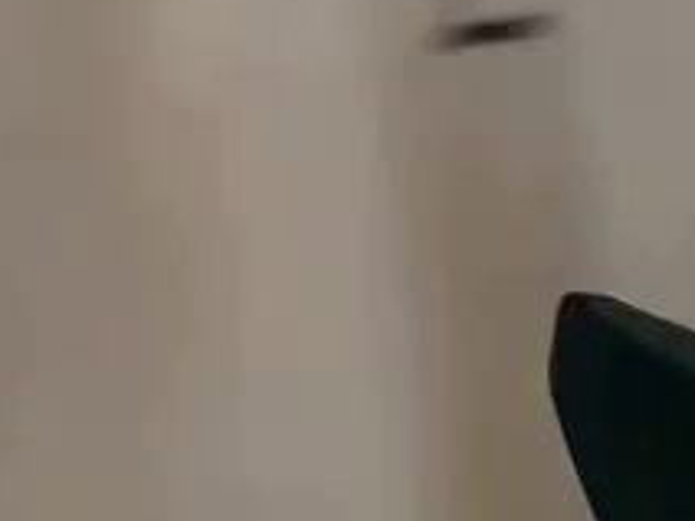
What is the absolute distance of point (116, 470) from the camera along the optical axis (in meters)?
0.451

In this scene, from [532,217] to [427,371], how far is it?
0.275 ft

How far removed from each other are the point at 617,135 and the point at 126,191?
22.1 centimetres

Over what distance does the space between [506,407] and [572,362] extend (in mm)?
363

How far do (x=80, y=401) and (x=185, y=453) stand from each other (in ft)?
0.167

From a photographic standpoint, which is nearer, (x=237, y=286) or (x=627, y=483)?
(x=627, y=483)

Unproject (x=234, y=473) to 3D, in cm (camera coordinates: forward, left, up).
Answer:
(45.5, 4.9, -8.9)

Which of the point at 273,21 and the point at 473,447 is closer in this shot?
the point at 473,447

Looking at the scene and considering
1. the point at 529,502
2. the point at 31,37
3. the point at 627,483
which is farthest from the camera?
the point at 31,37

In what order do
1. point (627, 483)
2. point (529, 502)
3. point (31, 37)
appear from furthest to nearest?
point (31, 37) → point (529, 502) → point (627, 483)

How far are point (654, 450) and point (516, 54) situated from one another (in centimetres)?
43.8

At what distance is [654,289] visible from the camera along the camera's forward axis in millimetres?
490

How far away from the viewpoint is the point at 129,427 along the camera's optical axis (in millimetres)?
457

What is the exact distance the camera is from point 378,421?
1.527 ft

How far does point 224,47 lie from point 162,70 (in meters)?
0.032

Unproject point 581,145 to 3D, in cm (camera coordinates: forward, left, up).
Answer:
(50.7, -10.0, 5.2)

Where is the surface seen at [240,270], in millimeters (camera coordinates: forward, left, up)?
(480, 49, -4)

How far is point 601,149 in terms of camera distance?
507mm

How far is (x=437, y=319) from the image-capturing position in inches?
18.89

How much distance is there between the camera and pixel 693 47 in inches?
20.67

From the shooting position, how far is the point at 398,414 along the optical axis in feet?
1.532

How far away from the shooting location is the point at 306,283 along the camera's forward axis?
481 mm
